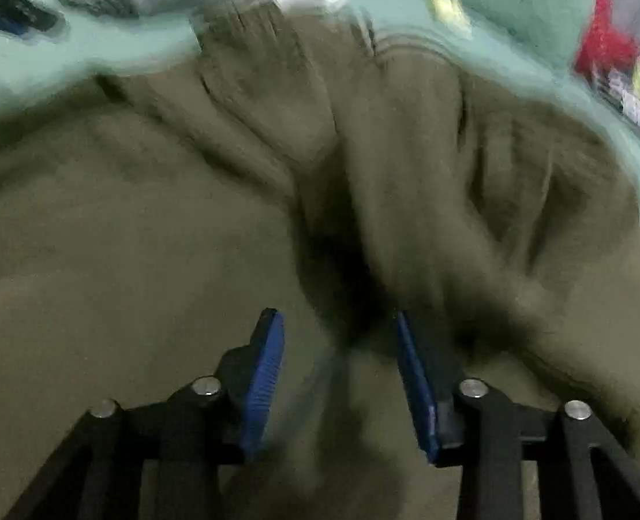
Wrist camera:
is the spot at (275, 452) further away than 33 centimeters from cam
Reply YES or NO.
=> NO
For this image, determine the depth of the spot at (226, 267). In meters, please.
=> about 0.20 meters
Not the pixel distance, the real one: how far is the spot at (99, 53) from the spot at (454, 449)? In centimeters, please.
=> about 44 centimeters
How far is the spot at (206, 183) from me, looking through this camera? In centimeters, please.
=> about 22 centimeters
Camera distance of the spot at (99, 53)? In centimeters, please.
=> about 28 centimeters
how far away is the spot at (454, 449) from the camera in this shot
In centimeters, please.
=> about 7 centimeters
